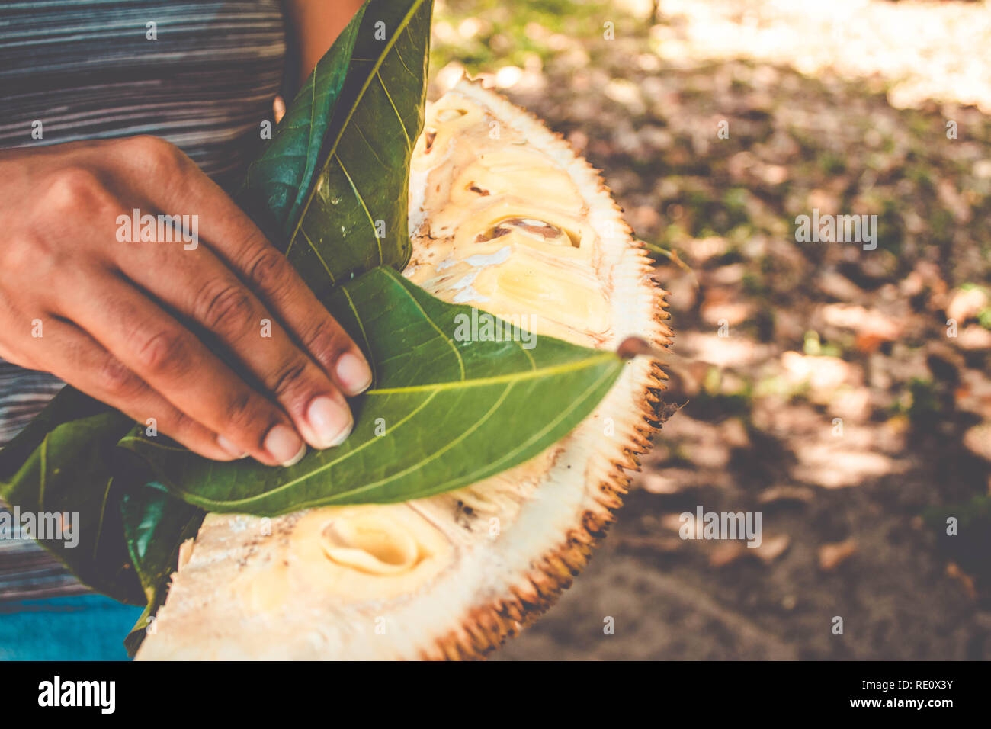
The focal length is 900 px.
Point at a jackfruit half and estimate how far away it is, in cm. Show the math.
Pixel: (482, 528)
Edge pixels: (324, 656), (598, 175)
Apparent size = sqrt((598 - 324)^2 + (656 - 175)^2) = 554 px
Real size ≈ 22.0 cm
Depth = focal length * real size / apparent size = 900 * 22.0 / 554 = 35.7 cm
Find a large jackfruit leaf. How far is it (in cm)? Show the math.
Pixel: (410, 411)
Edge pixels: (168, 486), (617, 355)
Apparent size = sqrt((617 - 168)^2 + (486 - 355)^2) = 468 px
Real size ≈ 17.1 cm
Depth = focal length * real size / apparent size = 900 * 17.1 / 468 = 32.9 cm
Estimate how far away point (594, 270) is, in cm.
45.0
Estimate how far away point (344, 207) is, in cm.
38.0
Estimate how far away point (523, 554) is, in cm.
34.3
